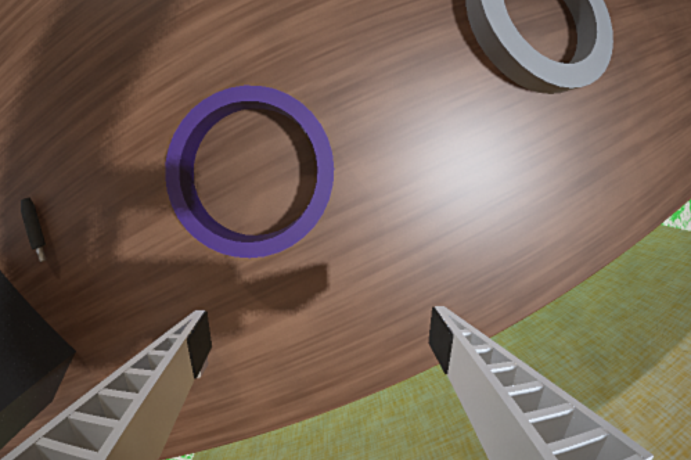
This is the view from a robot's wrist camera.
Right or left: which way to slide the gripper toward the roll of tape at 186,161? Tell me briefly.
Answer:
Looks like left.
Which would be closer to the fingertips, the roll of tape at 506,38 or the plug at 32,227? Tell me briefly.
Answer:
closer: the roll of tape
What's the distance from my viewpoint to the roll of tape at 186,161, in centimeters? Tell me briefly.
Answer:
I'd estimate 20.1 centimeters.
The spot at pixel 474,244: how far in front of the fingers, along the direction the hand points, in centimeters? Tell me briefly.
Answer:
About 9.2 centimeters.
